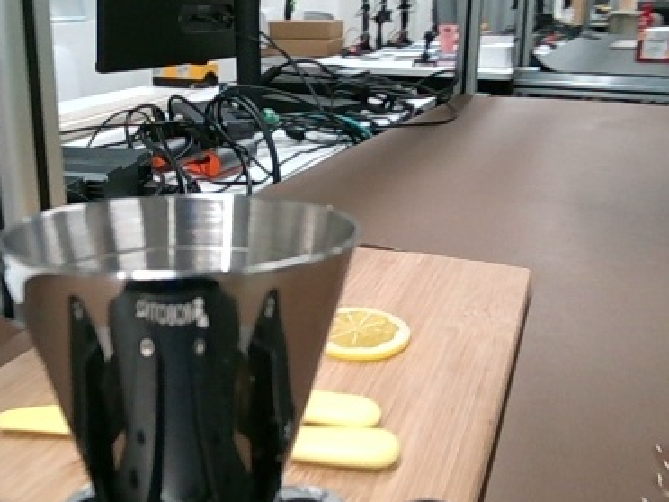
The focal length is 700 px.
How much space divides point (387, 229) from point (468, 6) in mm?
936

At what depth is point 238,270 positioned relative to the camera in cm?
8.2

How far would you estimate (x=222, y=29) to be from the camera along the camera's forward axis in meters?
1.156

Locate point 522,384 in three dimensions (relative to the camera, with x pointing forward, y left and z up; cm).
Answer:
(39.2, -9.9, -7.0)

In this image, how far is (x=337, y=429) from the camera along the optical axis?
0.993 feet

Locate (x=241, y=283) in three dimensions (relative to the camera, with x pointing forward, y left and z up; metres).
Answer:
(0.082, 0.011, -0.004)

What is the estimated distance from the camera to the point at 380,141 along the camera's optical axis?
1017 millimetres

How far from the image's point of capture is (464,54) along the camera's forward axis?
146.1 centimetres

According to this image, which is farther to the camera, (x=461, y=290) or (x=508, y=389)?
(x=461, y=290)

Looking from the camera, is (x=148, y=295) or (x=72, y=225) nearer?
(x=148, y=295)

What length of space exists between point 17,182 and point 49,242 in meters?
0.305

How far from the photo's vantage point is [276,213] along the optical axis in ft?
0.439

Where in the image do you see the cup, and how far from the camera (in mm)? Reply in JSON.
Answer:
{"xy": [177, 317], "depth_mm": 81}

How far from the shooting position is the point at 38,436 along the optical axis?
29.7 centimetres

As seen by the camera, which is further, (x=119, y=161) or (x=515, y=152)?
(x=515, y=152)

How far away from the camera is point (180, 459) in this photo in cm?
8.8

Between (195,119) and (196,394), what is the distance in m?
0.868

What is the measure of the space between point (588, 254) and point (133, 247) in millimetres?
519
